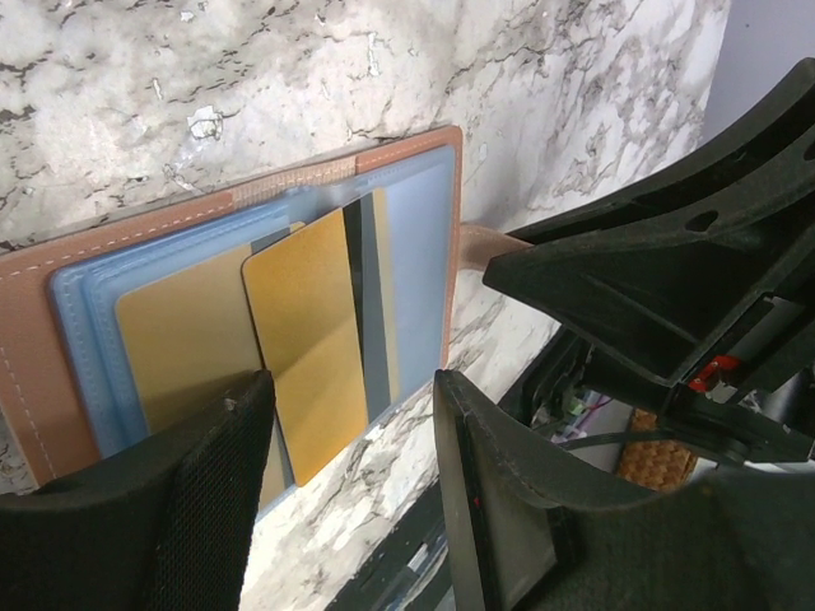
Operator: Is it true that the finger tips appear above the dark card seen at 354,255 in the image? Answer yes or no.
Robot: no
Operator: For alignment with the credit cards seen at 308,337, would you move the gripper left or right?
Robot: left
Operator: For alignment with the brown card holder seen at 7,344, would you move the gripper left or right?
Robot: left
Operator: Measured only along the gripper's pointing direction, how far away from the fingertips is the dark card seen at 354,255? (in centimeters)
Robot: 4.0
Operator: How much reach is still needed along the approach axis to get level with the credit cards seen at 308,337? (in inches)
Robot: 0.7
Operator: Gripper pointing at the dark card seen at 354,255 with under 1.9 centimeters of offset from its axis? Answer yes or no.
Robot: yes
